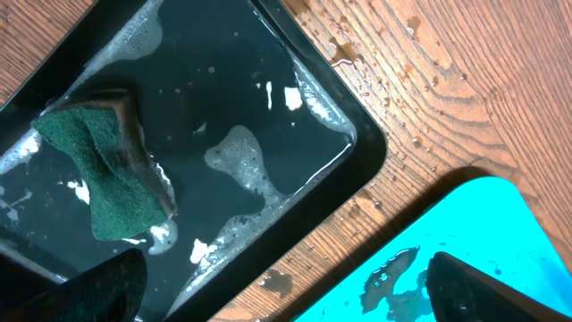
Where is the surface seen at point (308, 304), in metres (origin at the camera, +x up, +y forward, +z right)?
(-0.142, 0.287, 0.022)

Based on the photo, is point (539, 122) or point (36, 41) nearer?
point (36, 41)

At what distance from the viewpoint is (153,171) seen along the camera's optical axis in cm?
21.1

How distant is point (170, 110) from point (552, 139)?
0.34 meters

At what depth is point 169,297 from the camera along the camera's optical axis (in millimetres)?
252

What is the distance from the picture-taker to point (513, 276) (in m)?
0.32

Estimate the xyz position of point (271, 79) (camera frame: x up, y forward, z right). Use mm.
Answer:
(58, 205, -11)

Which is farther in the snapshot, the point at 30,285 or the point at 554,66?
the point at 554,66

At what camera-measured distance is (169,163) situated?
214 millimetres

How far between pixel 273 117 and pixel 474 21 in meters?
0.17

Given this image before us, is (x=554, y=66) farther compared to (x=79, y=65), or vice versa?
(x=554, y=66)

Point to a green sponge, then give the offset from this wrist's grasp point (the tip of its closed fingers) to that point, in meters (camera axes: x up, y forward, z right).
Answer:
(105,174), offset (0.026, 0.085, -0.112)

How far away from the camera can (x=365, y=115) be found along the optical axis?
195 millimetres

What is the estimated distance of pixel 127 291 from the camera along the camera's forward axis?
8.5cm

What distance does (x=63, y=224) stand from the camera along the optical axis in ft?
0.71

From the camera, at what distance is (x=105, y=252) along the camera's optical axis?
23.0 centimetres

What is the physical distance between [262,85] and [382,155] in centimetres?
9.7

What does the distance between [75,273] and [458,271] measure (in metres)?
0.27
